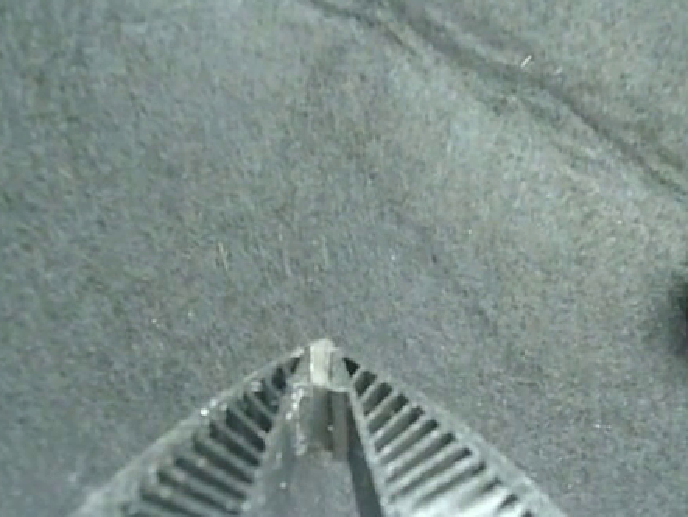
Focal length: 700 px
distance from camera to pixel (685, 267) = 15.2 centimetres
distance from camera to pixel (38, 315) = 14.2 centimetres
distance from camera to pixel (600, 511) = 14.3 centimetres
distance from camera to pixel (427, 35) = 15.7 centimetres
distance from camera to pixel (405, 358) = 14.5 centimetres
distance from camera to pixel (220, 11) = 15.5 centimetres
